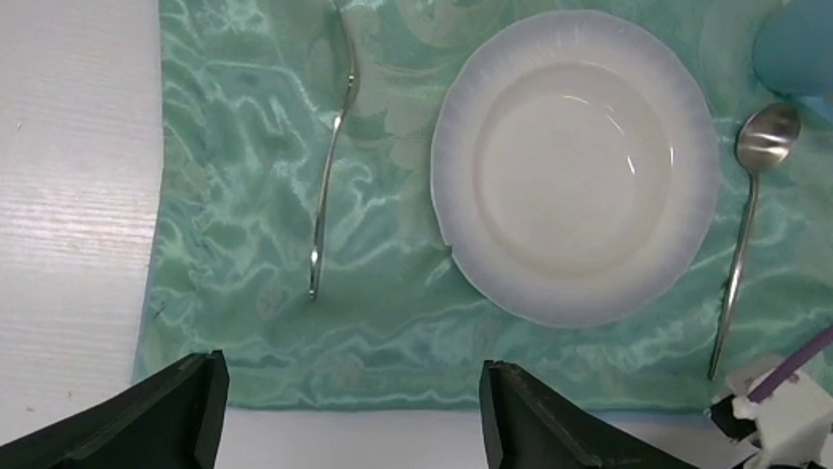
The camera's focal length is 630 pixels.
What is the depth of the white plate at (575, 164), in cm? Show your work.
True span ≈ 20.6 cm
Opposite edges: (575, 12), (575, 325)
Span in the image = 325 − 12 = 313 px
Depth = focal length × true span ÷ span in the image = 630 × 20.6 ÷ 313 = 41.5 cm
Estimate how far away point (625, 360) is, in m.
0.467
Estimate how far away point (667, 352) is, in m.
0.474
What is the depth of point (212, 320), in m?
0.412
